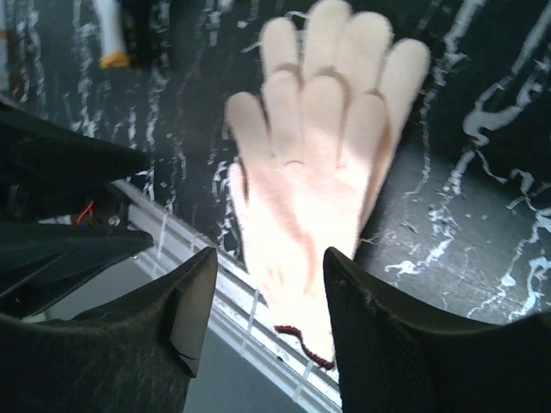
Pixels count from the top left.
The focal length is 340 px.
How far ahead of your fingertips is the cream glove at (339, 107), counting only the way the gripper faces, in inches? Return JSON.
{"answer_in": 4.3}
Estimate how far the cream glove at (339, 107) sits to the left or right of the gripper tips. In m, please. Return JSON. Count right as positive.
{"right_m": 0.043}
